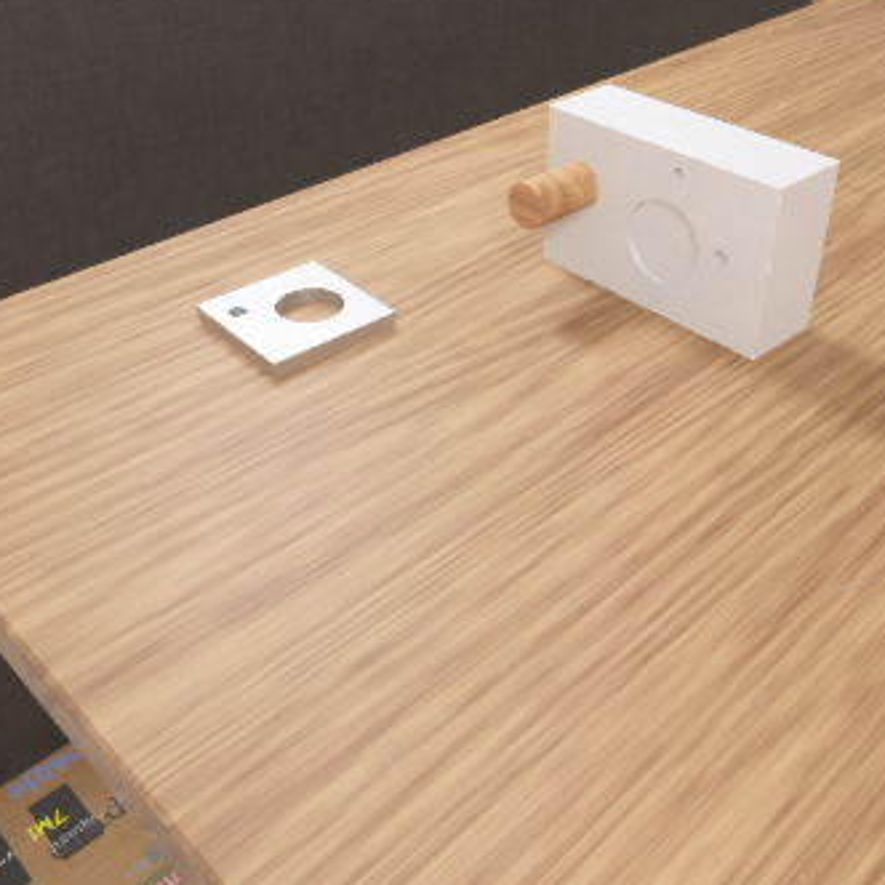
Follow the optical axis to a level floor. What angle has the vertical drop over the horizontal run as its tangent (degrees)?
38°
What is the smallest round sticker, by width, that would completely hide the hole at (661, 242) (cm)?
4.6 cm
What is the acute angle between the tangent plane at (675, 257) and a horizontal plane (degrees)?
90°
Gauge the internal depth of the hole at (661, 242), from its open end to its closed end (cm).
0.4 cm
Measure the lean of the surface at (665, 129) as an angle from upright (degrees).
89°
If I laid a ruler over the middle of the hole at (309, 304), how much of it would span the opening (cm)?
3.7 cm
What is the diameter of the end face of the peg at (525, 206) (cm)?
2.6 cm
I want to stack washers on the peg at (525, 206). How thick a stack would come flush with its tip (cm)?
4.2 cm
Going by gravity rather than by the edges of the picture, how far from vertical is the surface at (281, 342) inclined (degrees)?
89°
